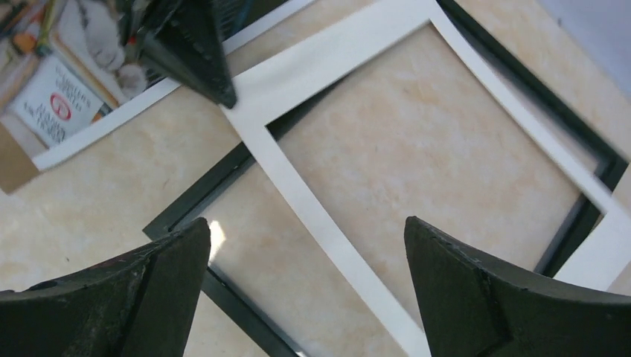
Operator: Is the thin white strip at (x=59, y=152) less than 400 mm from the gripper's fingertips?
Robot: Yes.
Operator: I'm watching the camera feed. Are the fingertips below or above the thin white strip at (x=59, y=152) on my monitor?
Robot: Below.
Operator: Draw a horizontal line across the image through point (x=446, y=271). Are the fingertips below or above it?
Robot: Above.
